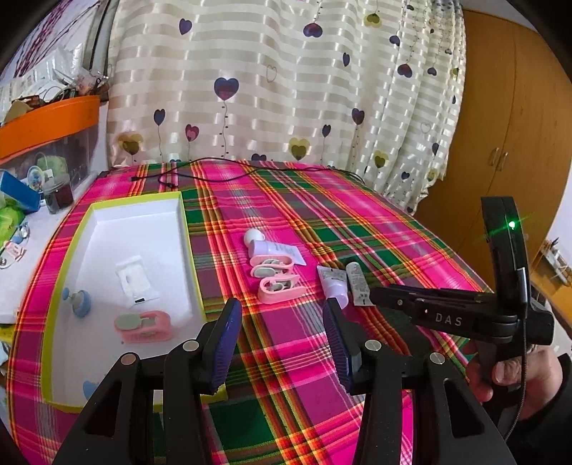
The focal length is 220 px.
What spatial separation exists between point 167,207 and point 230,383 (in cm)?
26.2

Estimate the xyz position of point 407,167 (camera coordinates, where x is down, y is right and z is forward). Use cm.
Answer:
(-36.8, 57.3, 86.9)

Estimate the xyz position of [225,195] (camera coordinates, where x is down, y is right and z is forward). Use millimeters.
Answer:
(-91, -107, 384)

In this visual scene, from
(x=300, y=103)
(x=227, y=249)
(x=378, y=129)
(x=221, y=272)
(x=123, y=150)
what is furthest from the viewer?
(x=378, y=129)

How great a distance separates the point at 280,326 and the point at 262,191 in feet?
0.99

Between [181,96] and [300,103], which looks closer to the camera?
[181,96]

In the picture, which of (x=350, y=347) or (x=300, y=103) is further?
(x=300, y=103)

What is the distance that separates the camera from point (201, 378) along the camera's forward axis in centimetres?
6.4

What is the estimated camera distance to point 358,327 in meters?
0.09

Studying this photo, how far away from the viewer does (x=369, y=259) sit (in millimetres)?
310

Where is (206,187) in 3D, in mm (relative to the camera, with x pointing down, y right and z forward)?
(-112, -150, 395)

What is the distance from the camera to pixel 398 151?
828 mm

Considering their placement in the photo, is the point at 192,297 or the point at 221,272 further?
the point at 221,272

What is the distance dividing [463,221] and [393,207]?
0.71 m

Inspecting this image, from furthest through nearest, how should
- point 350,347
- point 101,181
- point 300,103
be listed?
1. point 300,103
2. point 101,181
3. point 350,347

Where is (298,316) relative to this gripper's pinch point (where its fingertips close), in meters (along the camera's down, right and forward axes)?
(0.034, 0.014, 0.078)

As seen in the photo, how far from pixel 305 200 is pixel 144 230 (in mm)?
300

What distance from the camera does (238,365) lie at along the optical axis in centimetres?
15.6

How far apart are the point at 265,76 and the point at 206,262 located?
51.5 centimetres

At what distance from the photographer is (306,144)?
0.66 meters

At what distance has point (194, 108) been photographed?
0.46 metres

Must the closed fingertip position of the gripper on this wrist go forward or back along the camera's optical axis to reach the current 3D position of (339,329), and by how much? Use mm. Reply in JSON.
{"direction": "back", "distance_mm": 43}

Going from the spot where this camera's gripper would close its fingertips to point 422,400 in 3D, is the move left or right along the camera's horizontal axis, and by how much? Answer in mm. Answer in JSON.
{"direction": "right", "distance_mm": 48}

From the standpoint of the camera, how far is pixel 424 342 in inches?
7.77

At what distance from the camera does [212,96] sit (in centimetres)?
45.3

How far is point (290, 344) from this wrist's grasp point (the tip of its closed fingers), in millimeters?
73

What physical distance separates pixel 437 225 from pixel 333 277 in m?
1.08
